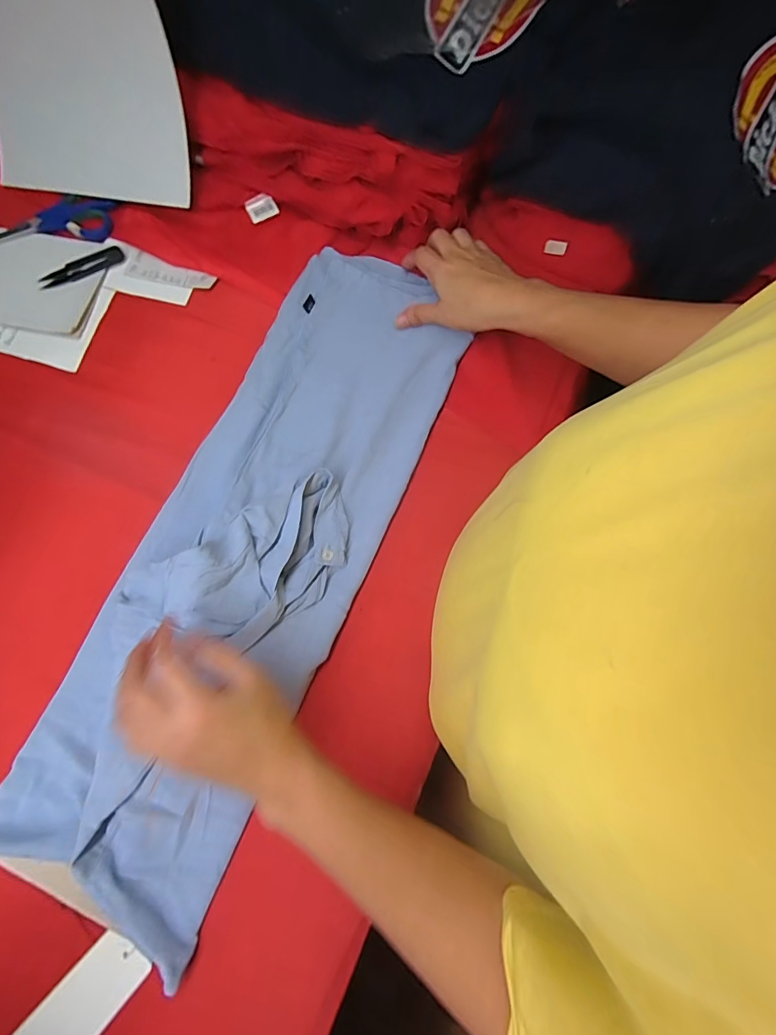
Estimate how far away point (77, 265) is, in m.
0.492
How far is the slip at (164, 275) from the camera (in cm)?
49.5
